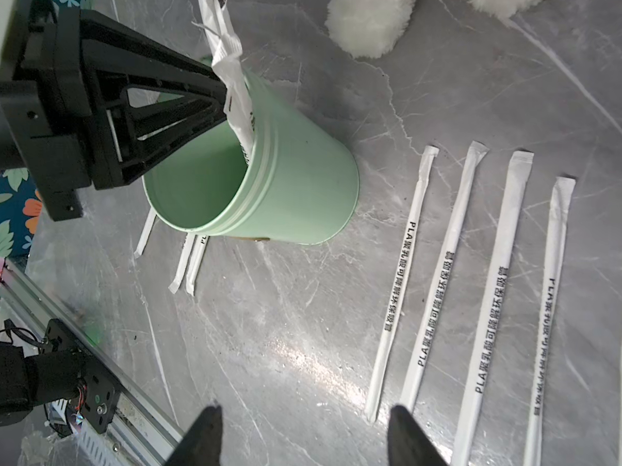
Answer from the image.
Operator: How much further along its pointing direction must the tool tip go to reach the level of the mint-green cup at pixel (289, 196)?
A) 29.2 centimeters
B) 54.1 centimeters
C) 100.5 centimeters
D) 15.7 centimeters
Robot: D) 15.7 centimeters
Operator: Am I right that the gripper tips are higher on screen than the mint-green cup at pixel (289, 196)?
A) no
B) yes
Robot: A) no
